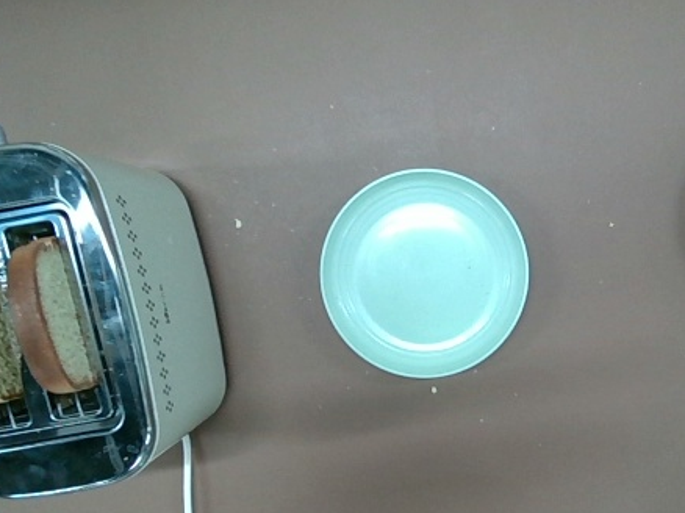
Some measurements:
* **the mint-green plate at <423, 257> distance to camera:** 59 cm.
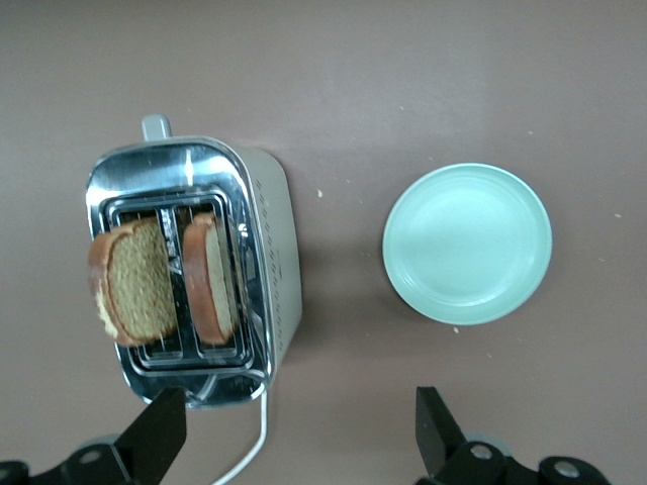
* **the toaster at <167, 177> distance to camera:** 33 cm.
